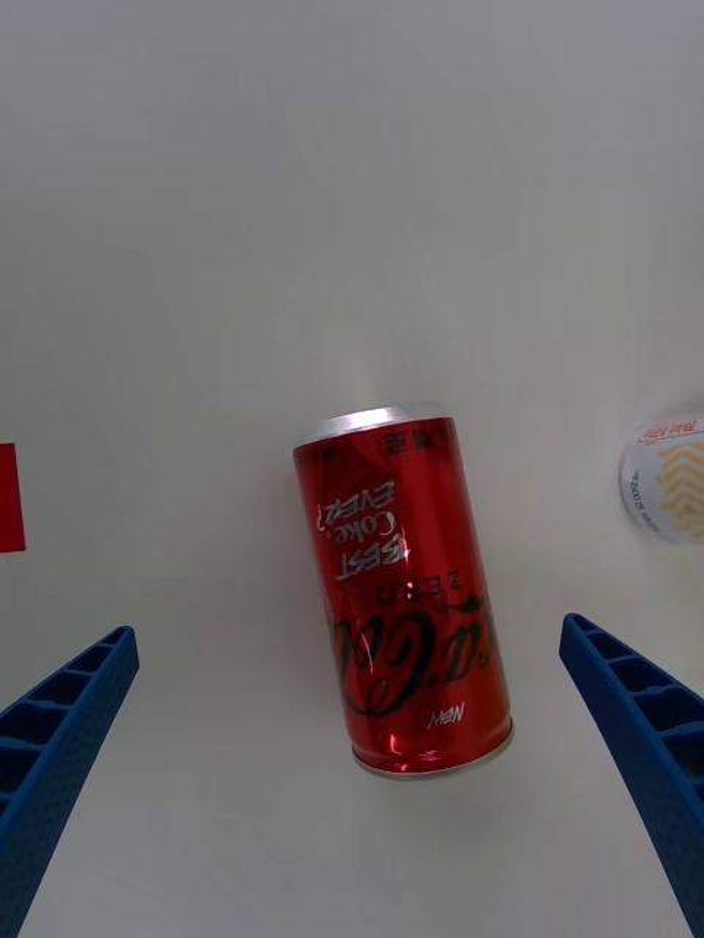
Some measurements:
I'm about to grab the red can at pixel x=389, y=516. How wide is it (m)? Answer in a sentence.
It measures about 0.05 meters.
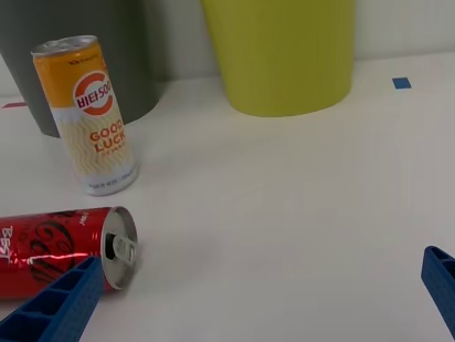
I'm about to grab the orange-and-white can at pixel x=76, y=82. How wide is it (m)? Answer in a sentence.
It measures about 0.05 meters.
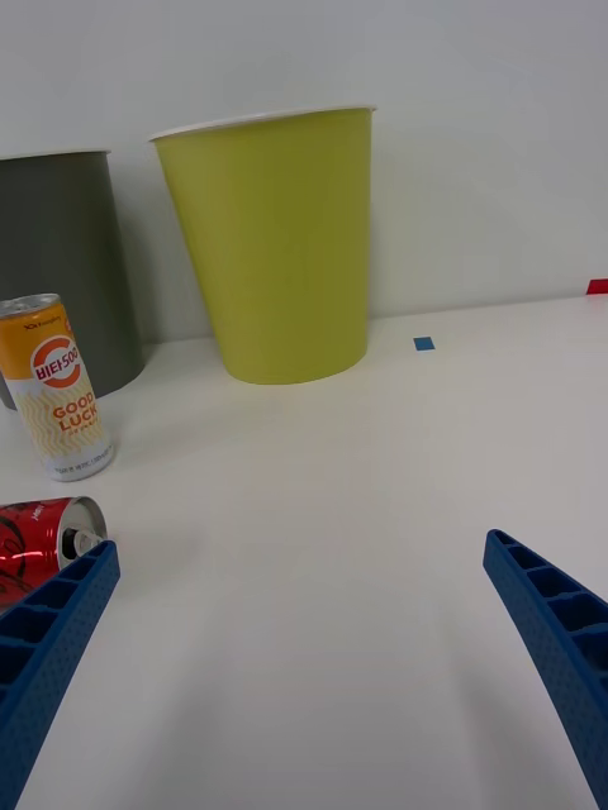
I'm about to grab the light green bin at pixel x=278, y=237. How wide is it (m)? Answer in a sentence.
It measures about 0.17 meters.
